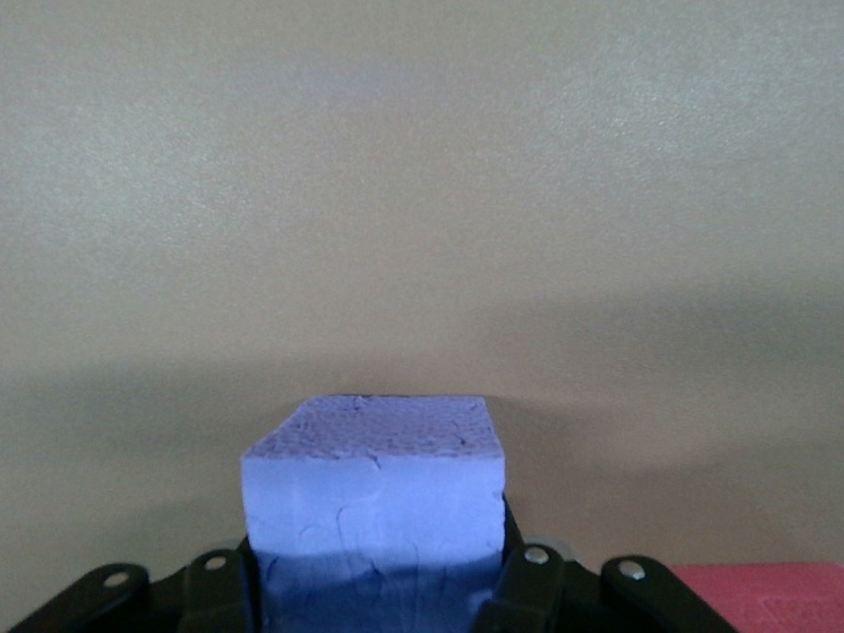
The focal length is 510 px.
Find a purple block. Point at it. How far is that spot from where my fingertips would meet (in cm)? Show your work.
Where the fingertips would meet: at (391, 504), depth ≈ 16.4 cm
Purple block: at (373, 495), depth ≈ 11.4 cm
Ahead = object depth − fingertip depth = 11.4 − 16.4 = -5.0 cm
Right of the fingertips ≈ -0.1 cm
Down from the fingertips ≈ -2.0 cm
Straight-line distance = √(ahead² + right² + down²) = √((-5.0)² + (-0.1)² + (-2.0)²) = 5.4 cm
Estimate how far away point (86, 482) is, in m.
0.186
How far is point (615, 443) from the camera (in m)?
0.176
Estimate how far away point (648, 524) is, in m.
0.180
